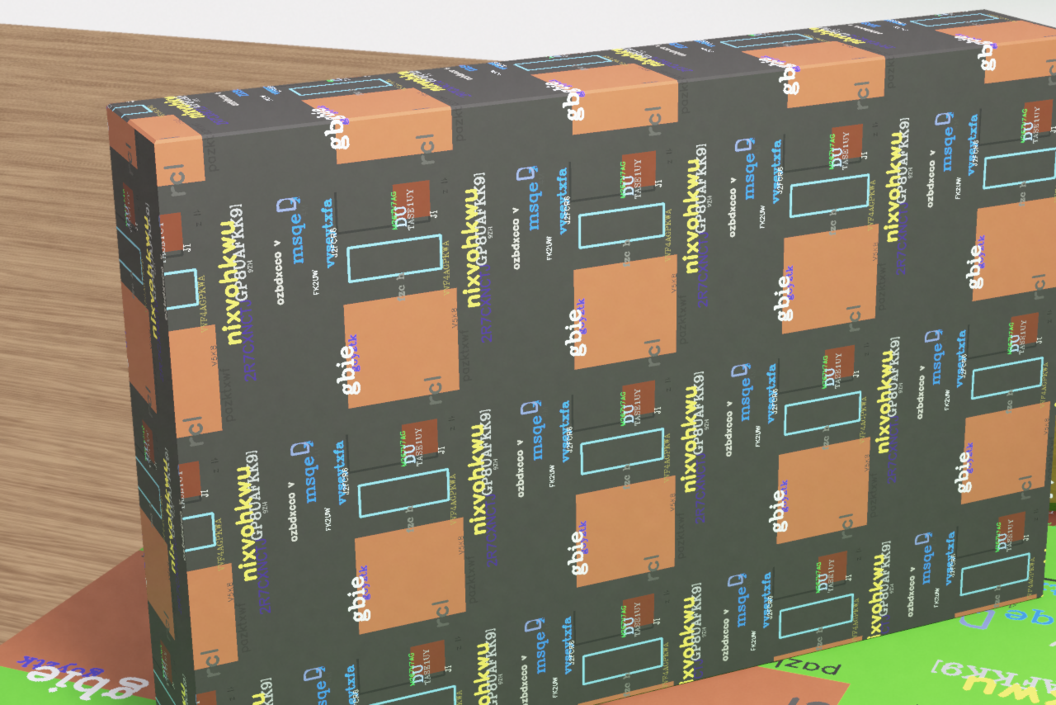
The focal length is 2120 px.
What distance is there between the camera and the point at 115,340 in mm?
3620

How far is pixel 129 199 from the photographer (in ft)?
1.957

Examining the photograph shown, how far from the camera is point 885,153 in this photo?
0.660m

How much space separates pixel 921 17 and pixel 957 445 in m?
0.143

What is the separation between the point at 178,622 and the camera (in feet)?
2.041

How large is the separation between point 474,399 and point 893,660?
0.181m

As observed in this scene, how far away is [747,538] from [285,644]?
0.512 feet

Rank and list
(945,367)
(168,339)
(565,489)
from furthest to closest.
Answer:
(945,367) > (565,489) > (168,339)

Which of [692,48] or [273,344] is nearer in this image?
[273,344]

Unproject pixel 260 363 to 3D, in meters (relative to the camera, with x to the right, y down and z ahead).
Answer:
(-0.075, 0.003, 0.593)

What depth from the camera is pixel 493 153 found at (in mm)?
603

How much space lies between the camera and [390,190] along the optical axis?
593 millimetres

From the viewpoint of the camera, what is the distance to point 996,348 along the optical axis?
702mm

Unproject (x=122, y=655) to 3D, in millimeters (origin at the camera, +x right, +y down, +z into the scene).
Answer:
(-137, 102, 715)

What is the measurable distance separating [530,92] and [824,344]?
134mm

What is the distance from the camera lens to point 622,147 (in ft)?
2.035

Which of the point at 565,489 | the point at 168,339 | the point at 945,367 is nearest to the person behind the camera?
the point at 168,339

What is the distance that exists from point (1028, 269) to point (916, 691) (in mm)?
143

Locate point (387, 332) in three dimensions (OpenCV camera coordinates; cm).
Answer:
(-4.0, -0.6, 60.6)

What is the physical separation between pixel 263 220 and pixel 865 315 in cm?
20.5

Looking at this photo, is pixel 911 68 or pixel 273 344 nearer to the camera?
pixel 273 344

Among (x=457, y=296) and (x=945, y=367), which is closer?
(x=457, y=296)

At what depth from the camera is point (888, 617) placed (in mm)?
717
